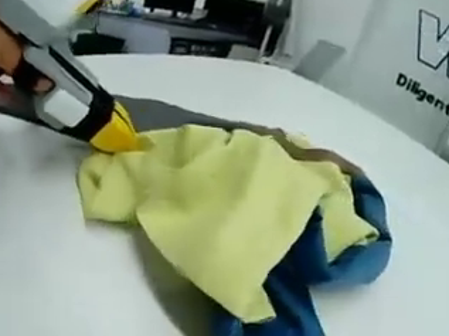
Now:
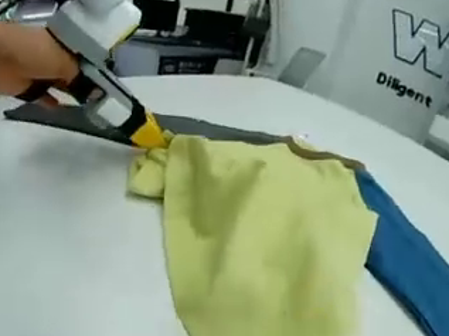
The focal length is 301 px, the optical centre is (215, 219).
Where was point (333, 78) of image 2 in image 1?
[352, 75]
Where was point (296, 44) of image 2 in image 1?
[316, 37]
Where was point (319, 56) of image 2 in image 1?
[338, 50]
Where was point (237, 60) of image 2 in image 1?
[253, 47]
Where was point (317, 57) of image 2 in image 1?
[337, 52]
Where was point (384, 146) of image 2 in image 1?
[398, 154]
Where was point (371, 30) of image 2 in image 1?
[395, 29]
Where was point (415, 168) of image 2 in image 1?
[432, 184]
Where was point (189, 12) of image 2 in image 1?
out of view
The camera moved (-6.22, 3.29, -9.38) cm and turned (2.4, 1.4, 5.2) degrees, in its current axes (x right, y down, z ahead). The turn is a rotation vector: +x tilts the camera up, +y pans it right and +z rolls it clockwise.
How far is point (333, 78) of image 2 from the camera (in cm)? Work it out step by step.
In image 1: (352, 75)
Lens distortion: too large to triangulate
Depth by eye ≈ 236.6 cm
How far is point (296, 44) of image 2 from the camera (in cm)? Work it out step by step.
In image 1: (316, 37)
Lens distortion: too large to triangulate
Depth by eye ≈ 222.4 cm
